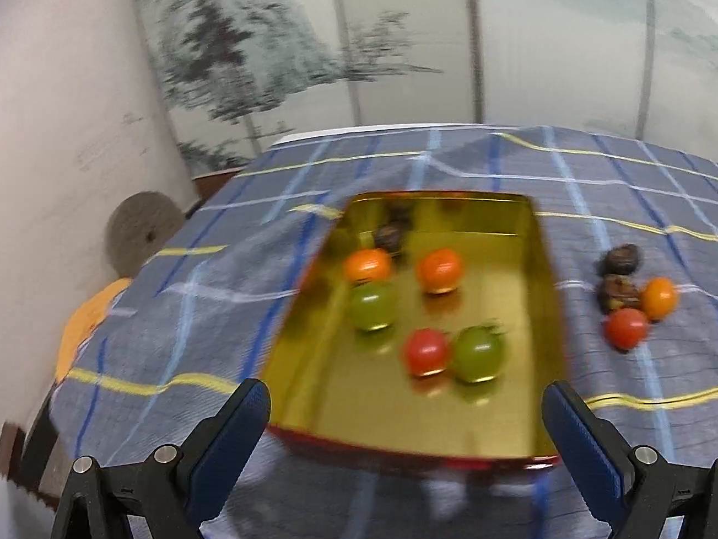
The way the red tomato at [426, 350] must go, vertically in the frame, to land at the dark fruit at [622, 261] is up.
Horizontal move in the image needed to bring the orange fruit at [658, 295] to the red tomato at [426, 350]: left.
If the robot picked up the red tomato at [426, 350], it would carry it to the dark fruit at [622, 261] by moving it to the right in the frame.
